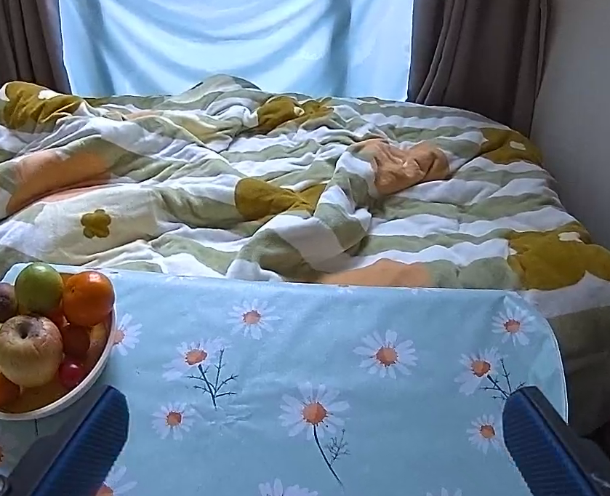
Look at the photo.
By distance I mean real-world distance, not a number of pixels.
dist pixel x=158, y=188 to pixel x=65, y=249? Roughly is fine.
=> 24 cm.
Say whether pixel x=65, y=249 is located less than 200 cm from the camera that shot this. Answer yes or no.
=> Yes.
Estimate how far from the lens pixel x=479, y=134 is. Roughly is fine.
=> 117 cm.
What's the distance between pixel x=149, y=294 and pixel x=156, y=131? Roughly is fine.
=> 68 cm.
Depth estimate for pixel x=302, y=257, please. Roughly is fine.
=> 75 cm.
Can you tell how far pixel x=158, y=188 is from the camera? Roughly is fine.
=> 91 cm.
